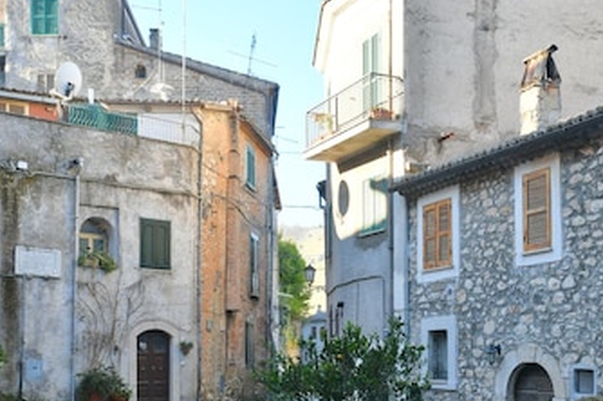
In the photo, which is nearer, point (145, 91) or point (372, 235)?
point (372, 235)

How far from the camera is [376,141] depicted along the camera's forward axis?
2137 centimetres

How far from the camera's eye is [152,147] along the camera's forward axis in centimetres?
2493

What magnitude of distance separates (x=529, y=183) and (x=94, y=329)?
12.7 m

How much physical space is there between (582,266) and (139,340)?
45.5 feet

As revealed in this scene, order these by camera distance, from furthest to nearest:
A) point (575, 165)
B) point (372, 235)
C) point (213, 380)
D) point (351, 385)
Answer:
1. point (213, 380)
2. point (372, 235)
3. point (575, 165)
4. point (351, 385)

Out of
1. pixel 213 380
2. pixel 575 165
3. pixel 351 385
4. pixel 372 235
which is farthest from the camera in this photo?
pixel 213 380

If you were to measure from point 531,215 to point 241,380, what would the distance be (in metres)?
15.0

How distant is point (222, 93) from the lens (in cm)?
3138

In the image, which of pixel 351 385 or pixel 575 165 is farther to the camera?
pixel 575 165

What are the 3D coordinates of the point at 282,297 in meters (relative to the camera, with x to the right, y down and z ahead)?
(-1.08, 5.48, 51.19)

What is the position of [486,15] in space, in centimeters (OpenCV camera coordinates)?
(440, -438, 2200)

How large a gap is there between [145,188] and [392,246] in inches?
323

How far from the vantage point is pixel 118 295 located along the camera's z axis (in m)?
23.6

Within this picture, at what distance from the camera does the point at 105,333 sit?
23.2 m

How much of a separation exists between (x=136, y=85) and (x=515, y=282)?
69.2ft

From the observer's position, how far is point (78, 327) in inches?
894

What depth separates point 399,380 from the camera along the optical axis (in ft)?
27.3

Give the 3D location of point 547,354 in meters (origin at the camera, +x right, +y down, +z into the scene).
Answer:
(3.92, 2.45, 14.32)

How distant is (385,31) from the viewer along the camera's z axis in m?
21.6

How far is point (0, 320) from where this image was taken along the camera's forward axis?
21.7 meters

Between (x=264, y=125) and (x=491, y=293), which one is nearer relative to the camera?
(x=491, y=293)

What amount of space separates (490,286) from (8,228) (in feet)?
39.9
